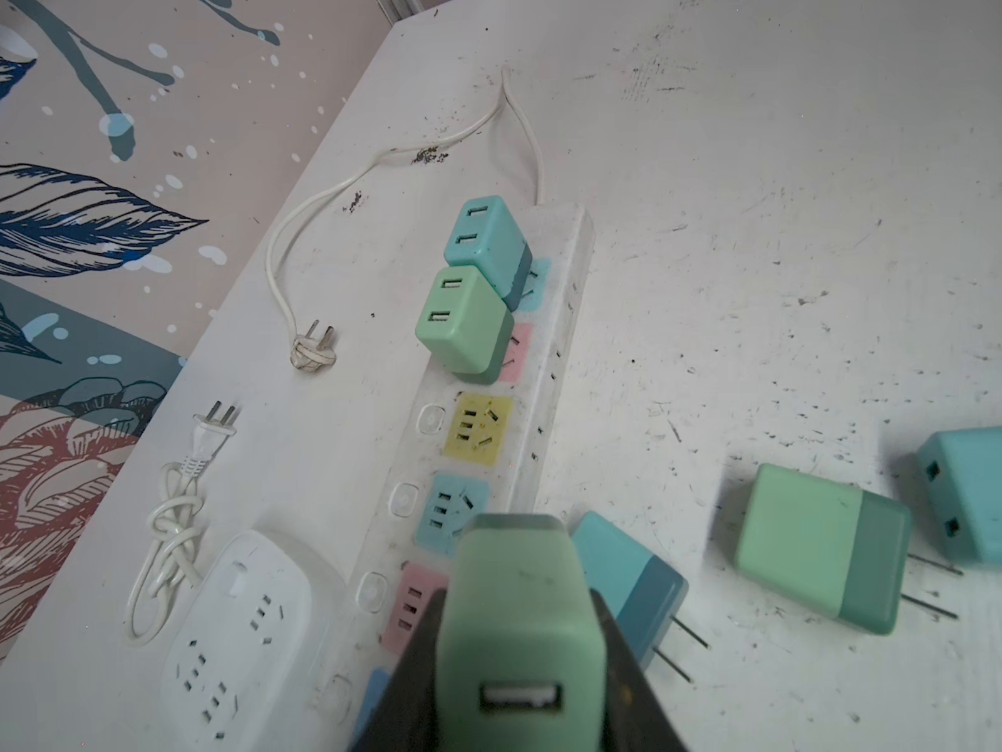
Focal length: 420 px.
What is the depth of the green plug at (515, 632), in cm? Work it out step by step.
Actual size ≈ 2.5 cm
Edges: (439, 632), (602, 632)
Size in pixels = 602 − 439 = 163 px
Distance = focal length × actual size / size in pixels = 420 × 2.5 / 163 = 6.4 cm
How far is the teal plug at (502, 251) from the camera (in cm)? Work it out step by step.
Actual size ≈ 4.9 cm
Edges: (457, 218), (528, 271)
Size in pixels = √((528 − 457)² + (271 − 218)²) = 89 px
Distance = focal length × actual size / size in pixels = 420 × 4.9 / 89 = 23.1 cm
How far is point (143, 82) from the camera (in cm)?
42.8
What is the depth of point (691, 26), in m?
0.334
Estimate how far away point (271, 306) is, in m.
0.424
